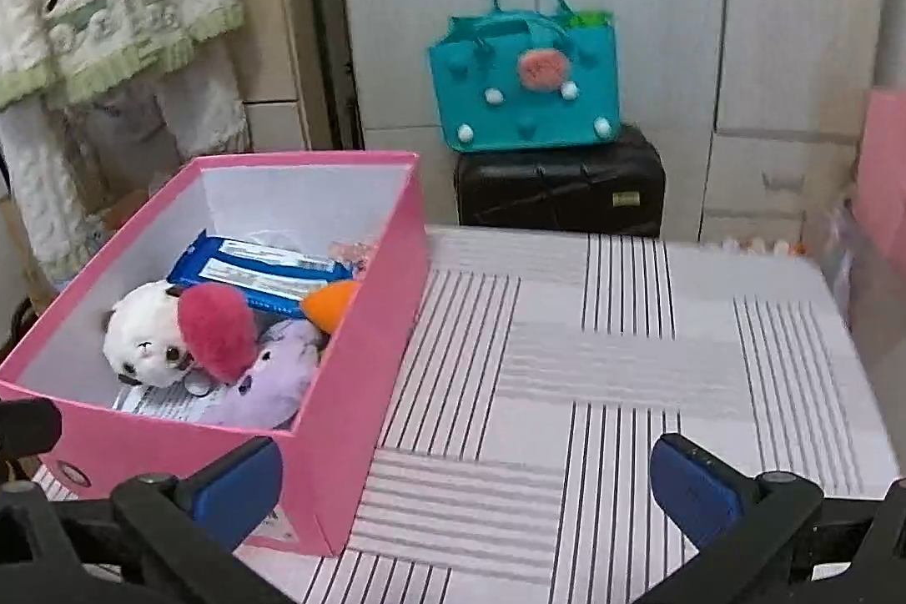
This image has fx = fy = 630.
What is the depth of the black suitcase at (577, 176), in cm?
107.3
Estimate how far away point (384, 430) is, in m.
0.403
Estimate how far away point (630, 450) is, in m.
0.378
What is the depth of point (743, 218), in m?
1.267
